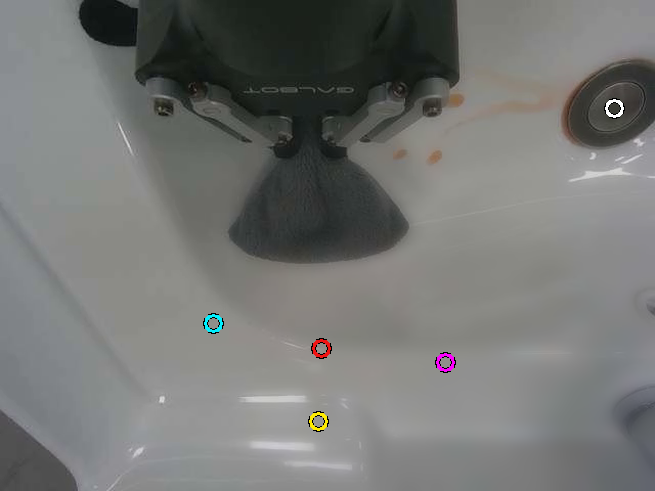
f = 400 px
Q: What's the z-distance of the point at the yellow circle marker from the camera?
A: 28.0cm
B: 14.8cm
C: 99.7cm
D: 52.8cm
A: A
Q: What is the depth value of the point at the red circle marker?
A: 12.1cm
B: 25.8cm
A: B
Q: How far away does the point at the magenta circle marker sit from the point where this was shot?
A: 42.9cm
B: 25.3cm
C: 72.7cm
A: B
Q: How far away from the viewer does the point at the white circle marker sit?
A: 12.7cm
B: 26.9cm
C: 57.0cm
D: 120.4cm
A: B
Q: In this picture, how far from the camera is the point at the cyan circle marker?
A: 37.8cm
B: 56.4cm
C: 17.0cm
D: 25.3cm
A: D
